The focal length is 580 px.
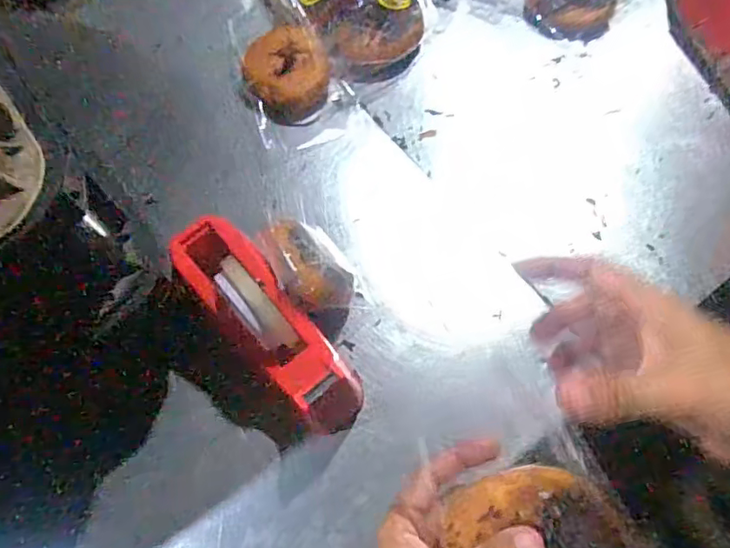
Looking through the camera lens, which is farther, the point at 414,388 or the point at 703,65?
the point at 703,65

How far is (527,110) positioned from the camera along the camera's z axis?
0.65 m

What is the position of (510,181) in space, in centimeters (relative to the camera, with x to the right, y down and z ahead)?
(15.3, -9.7, 60.4)

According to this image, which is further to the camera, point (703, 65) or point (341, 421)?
point (703, 65)

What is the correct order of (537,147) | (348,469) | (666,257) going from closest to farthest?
(348,469), (666,257), (537,147)

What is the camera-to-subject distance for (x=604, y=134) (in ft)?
2.02

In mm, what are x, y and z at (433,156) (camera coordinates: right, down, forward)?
(74, -127, 623)

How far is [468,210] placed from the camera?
1.951 ft

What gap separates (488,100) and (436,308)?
0.850 feet

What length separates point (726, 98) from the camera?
24.42 inches

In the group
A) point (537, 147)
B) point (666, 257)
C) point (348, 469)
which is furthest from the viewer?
point (537, 147)

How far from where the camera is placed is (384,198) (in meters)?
0.61

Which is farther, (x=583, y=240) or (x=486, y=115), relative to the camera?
(x=486, y=115)

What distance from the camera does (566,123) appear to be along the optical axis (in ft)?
2.08

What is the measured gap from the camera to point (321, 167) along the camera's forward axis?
0.61 m

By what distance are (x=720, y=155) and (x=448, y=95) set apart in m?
0.29

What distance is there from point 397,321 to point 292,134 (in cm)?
23.1

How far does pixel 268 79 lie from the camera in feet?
2.04

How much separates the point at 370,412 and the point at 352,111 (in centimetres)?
32.7

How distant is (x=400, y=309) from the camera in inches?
21.97

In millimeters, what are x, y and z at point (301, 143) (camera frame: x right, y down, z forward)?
(-67, -140, 616)

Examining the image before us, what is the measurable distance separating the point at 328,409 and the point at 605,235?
0.33 metres
